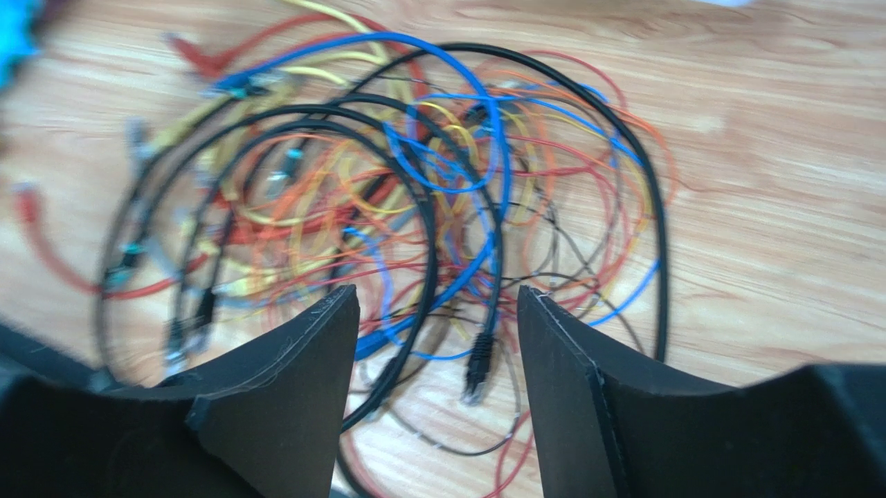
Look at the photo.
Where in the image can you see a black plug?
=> <478, 363>
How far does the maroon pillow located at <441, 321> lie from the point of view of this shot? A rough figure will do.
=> maroon pillow not found
